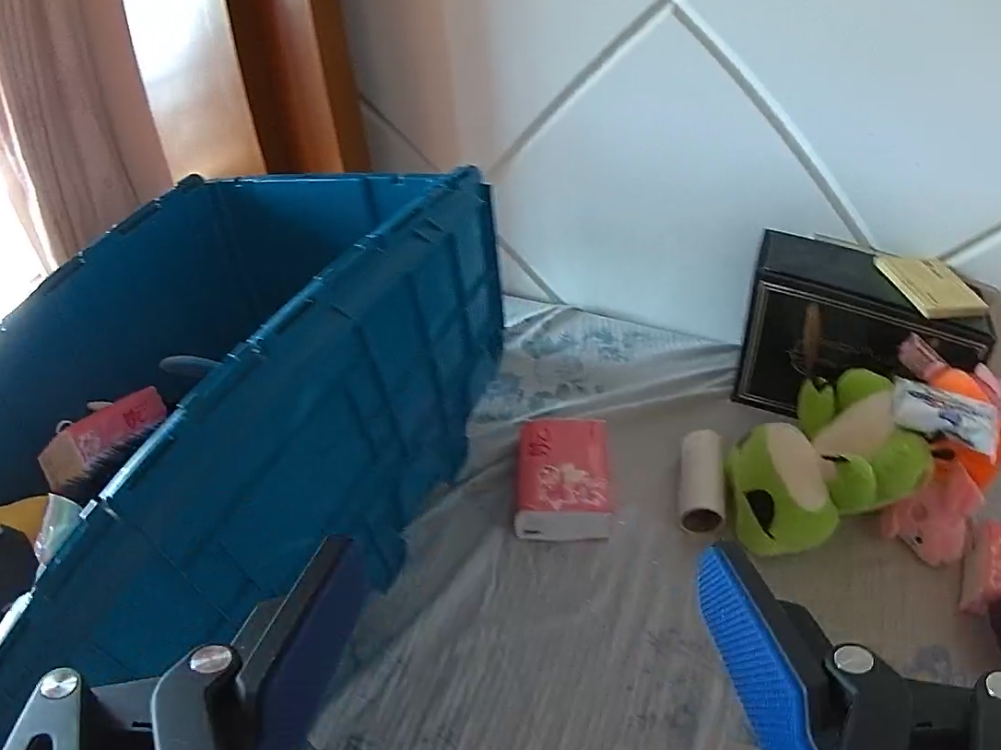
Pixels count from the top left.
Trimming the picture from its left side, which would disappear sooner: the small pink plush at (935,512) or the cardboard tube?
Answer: The cardboard tube
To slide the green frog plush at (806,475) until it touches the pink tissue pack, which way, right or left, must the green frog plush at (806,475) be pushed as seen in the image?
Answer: Left
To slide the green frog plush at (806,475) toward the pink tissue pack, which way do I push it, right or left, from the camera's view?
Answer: Left
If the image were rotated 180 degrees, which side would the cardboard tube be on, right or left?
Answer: Left
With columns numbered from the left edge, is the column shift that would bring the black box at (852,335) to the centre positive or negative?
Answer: Negative
